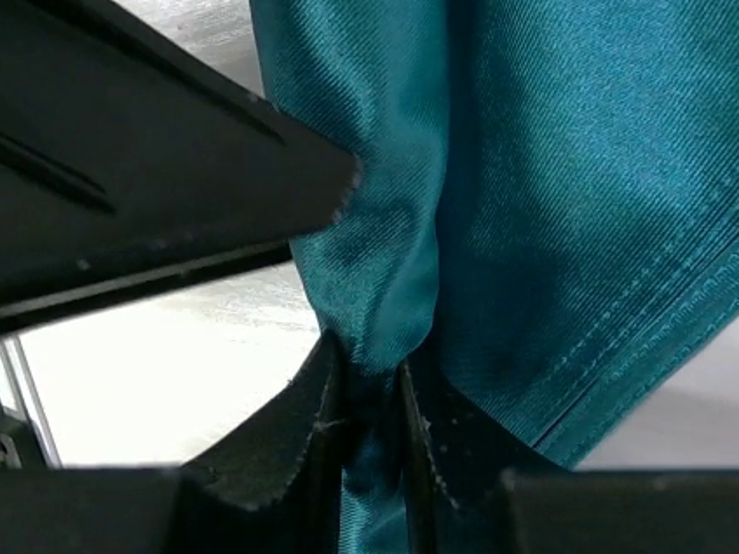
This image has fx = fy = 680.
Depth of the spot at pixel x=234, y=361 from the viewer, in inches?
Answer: Around 8.0 inches.
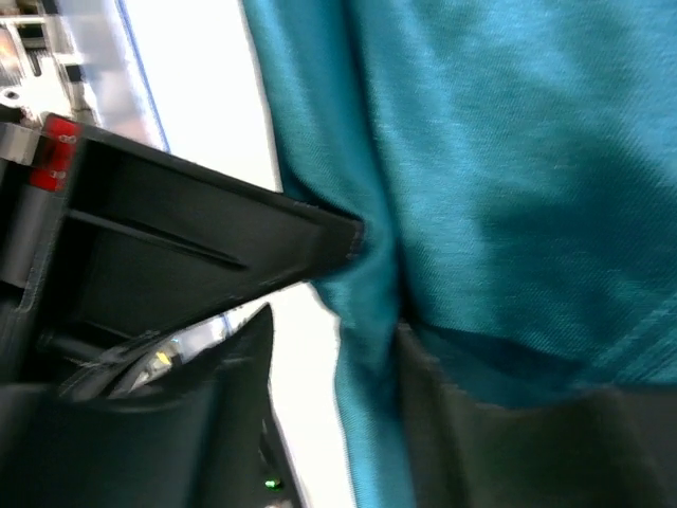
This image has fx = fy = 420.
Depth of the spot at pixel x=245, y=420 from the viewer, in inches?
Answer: Around 3.9 inches.
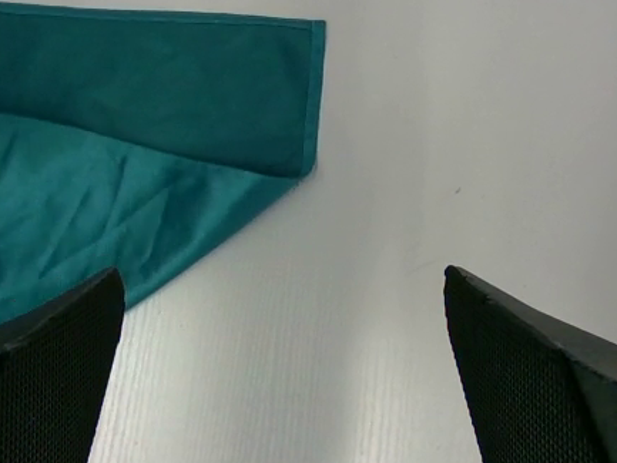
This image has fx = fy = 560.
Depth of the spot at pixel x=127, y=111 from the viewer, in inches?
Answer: Around 14.8 inches.
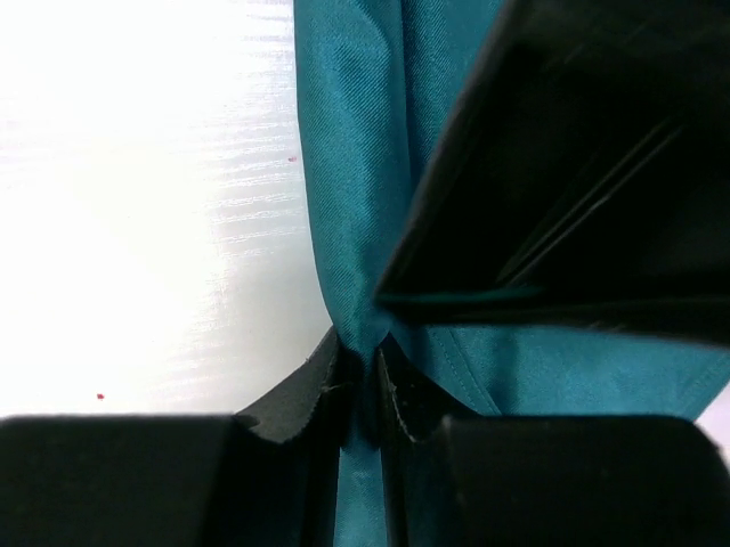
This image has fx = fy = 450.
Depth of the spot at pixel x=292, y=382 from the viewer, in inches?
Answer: Around 3.9 inches.
